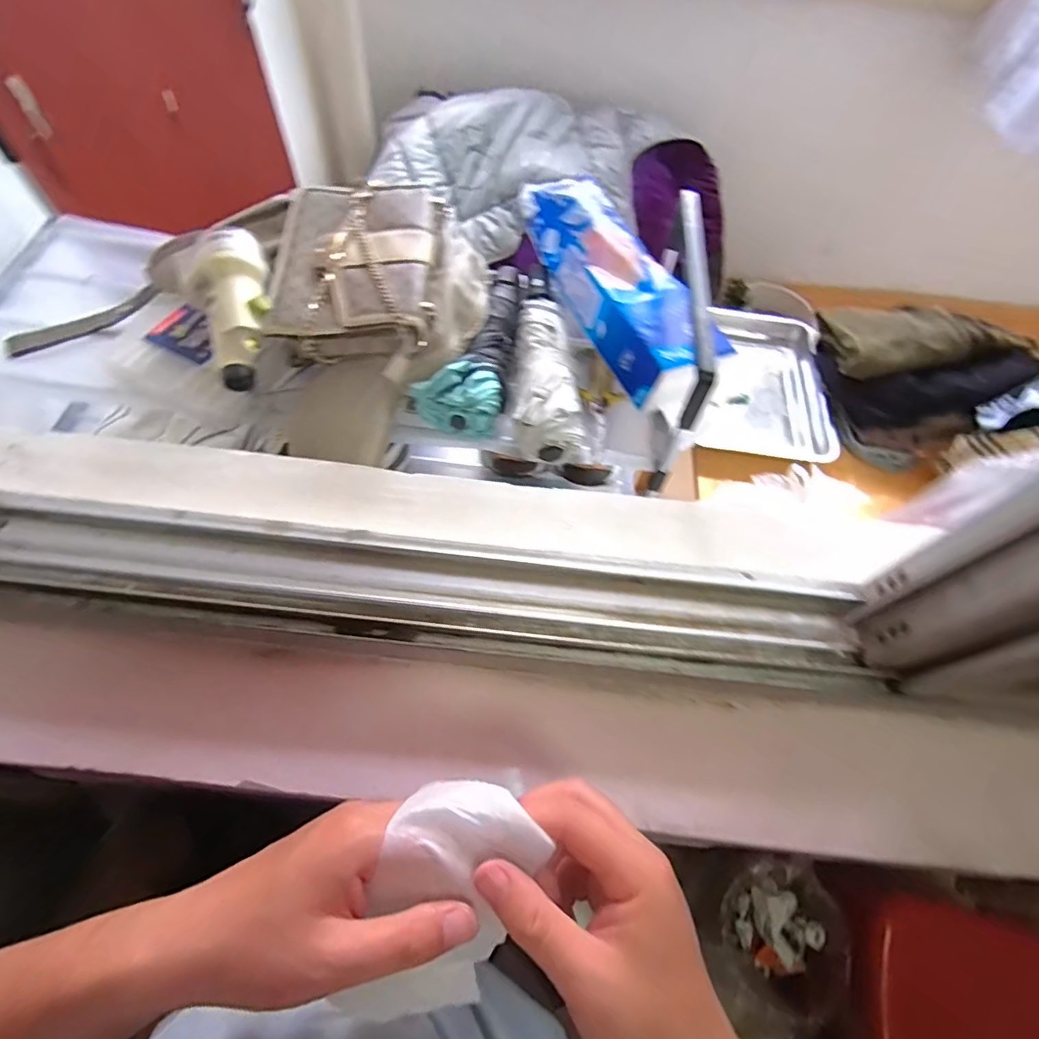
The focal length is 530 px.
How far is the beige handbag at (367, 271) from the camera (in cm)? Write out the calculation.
Edge pixels: (425, 187), (387, 376)
True span ≈ 20.0 cm
Span in the image = √((425 - 387)² + (376 - 187)²) = 193 px
Depth = focal length × true span / span in the image = 530 × 20.0 / 193 = 54.9 cm
